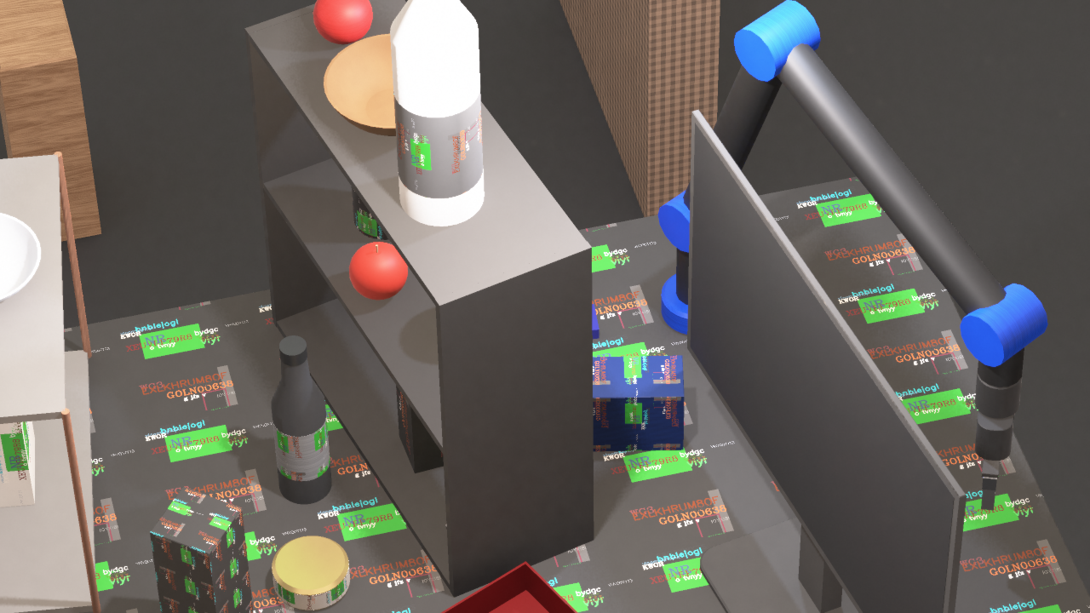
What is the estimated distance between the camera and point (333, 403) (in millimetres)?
4327

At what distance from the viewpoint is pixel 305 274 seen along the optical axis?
438.9cm

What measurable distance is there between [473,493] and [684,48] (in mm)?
1520

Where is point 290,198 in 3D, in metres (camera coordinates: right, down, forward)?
(-0.288, -0.122, 4.237)

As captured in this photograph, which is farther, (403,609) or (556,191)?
(556,191)

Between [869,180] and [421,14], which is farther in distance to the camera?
[869,180]

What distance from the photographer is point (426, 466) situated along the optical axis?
4.247 meters

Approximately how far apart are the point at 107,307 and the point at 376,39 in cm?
163.4

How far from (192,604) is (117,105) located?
6.486 feet

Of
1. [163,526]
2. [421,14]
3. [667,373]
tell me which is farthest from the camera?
[667,373]

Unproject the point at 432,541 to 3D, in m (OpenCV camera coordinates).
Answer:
(-0.126, 0.262, 4.182)

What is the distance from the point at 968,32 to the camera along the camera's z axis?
19.519 feet

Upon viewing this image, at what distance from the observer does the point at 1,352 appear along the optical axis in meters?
3.954

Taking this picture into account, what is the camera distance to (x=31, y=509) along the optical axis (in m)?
4.222

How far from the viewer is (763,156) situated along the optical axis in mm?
5761

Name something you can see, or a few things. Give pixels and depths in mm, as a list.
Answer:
- can (311, 573): 4119 mm

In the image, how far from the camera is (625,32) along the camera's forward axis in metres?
5.538

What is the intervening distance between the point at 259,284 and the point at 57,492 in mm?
1374
